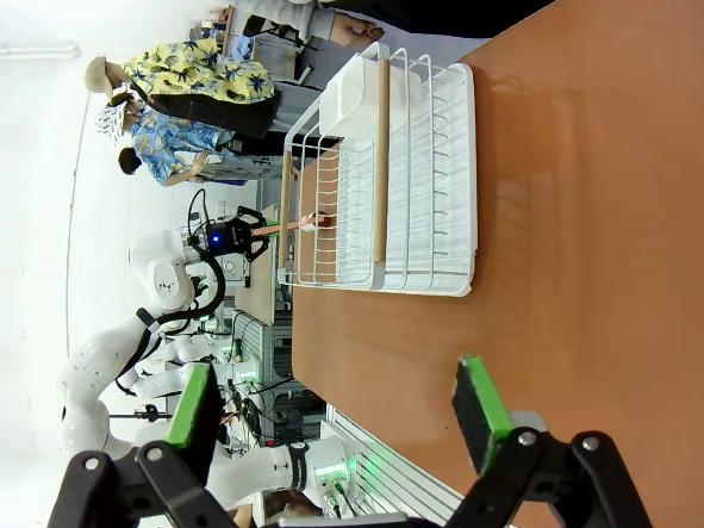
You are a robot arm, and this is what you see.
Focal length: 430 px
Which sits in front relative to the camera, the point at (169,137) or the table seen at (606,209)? table seen at (606,209)
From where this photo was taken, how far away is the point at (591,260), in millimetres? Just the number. 377
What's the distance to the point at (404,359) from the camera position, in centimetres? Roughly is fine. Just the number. 70
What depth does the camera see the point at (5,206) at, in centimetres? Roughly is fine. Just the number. 279
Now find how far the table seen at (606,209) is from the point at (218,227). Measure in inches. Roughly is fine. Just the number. 30
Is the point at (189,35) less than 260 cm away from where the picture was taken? No.
